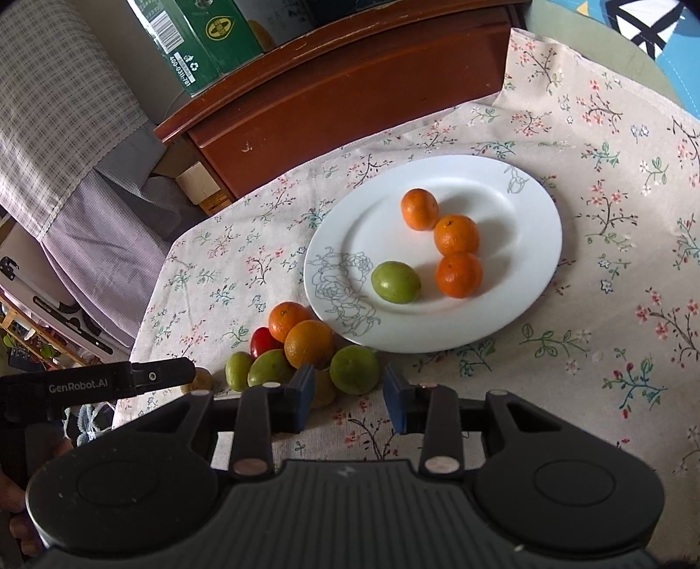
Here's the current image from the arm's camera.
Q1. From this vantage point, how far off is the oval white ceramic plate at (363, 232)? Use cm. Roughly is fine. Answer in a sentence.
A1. The oval white ceramic plate at (363, 232) has a depth from the camera of 28 cm.

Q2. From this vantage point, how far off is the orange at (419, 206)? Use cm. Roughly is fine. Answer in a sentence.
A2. The orange at (419, 206) has a depth from the camera of 24 cm.

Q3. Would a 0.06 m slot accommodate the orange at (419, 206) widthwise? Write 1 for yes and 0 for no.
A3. 1

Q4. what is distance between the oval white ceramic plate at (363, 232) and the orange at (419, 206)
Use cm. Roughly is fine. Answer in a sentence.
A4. The vector from the oval white ceramic plate at (363, 232) to the orange at (419, 206) has a length of 6 cm.

